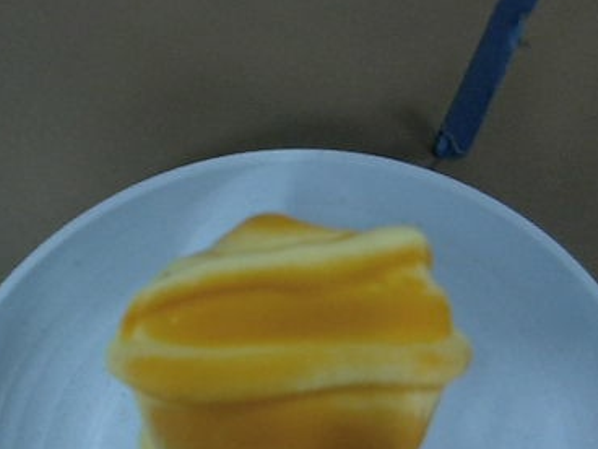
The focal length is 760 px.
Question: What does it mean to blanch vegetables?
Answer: Boil them briefly, then cool them in ice water.

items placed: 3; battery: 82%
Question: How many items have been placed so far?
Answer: So far, 3 items have been placed.

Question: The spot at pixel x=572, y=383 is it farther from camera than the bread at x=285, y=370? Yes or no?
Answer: Yes

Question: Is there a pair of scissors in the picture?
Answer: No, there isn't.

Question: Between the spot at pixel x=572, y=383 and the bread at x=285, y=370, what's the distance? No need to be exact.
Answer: About 5 inches, straight-line.

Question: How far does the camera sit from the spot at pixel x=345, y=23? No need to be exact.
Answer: Roughly 9 inches from the viewpoint.

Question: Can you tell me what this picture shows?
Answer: A yellow and cream layered item that looks like a piece of bread or pastry sits on a white plate, with a strip of blue on the brownish surface behind it.

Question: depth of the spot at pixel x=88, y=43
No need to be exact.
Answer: About 8 inches from the camera.

